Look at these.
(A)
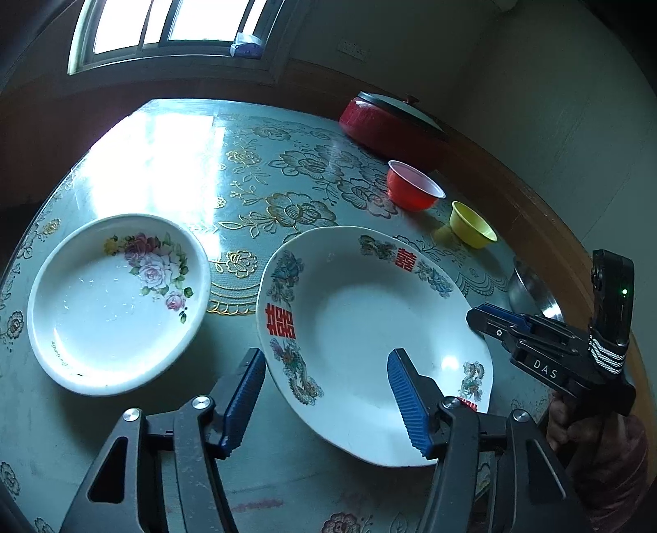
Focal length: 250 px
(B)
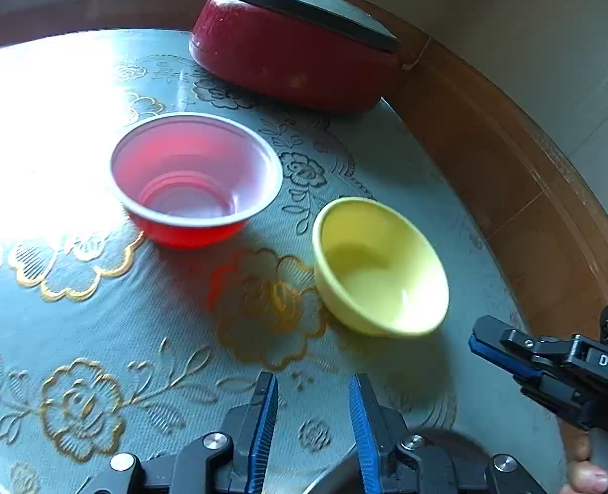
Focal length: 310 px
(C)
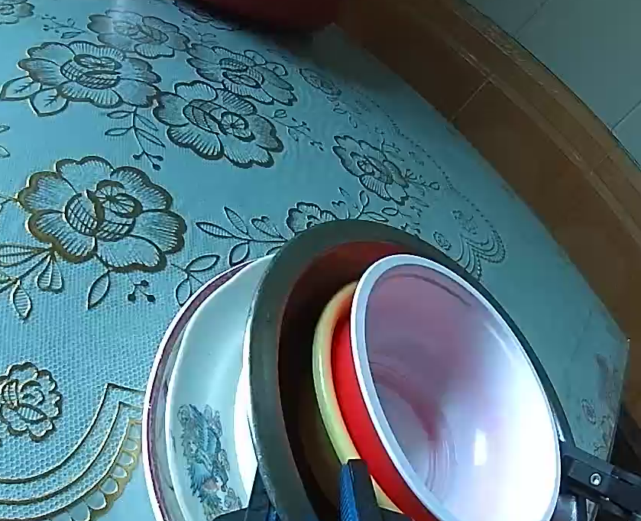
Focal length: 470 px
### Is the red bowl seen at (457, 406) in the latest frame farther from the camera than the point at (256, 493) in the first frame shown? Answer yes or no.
Yes.

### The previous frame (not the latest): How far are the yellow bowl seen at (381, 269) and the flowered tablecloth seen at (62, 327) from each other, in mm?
251mm.

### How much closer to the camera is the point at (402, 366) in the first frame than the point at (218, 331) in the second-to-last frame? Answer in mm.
83mm.

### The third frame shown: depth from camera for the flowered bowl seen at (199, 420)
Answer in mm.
139mm.

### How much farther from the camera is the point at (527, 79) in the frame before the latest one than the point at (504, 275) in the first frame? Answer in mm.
356mm.

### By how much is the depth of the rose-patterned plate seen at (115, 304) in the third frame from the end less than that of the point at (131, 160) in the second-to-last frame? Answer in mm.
49mm.

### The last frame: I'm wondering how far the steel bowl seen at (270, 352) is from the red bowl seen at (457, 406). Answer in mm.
104mm.

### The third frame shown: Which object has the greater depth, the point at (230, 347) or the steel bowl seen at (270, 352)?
The point at (230, 347).

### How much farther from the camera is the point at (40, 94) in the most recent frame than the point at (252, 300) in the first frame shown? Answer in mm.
74mm.

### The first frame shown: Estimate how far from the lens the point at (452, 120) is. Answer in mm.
1236mm.

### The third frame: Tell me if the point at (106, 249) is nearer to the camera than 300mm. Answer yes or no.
Yes.

